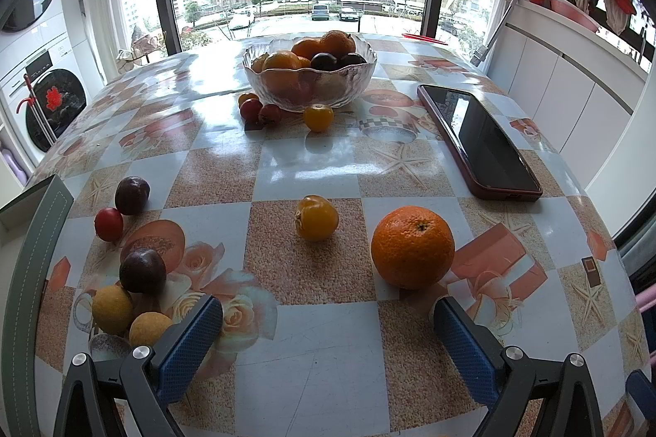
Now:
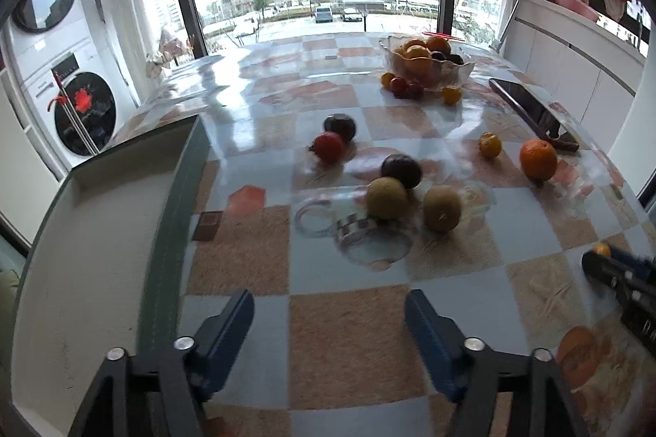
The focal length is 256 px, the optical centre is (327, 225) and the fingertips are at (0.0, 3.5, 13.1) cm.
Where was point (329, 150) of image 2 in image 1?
[107, 229]
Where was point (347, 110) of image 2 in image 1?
[169, 159]
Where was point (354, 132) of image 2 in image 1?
[146, 199]
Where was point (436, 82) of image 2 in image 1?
[307, 99]
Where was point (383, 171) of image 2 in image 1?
[123, 272]
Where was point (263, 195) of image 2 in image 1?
[68, 272]
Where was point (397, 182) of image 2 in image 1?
[118, 291]
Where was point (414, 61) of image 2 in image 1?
[265, 74]
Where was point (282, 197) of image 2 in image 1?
[75, 278]
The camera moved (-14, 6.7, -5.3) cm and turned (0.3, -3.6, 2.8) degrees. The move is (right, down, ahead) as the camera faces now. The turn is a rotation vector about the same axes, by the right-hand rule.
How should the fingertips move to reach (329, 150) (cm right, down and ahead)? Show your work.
Match in image 1: (107, 229)
Lens distortion: too large to triangulate
Depth by eye ≈ 18.2 cm
Right of the camera ≈ 0.2 cm
Down from the camera ≈ -5.5 cm
Offset = (right, down, depth) - fingertips = (0.2, -5.5, 18.2) - (0.0, 3.5, 13.1) = (0.2, -9.0, 5.1) cm
Between the fingers? no
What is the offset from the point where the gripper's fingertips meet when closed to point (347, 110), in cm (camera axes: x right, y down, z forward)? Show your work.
Match in image 1: (169, 159)
Lens distortion: too large to triangulate
Depth by eye ≈ 24.1 cm
Right of the camera ≈ 2.1 cm
Down from the camera ≈ -11.6 cm
Offset = (right, down, depth) - fingertips = (2.1, -11.6, 24.1) - (0.0, 3.5, 13.1) = (2.1, -15.1, 11.0) cm
Between the fingers? no
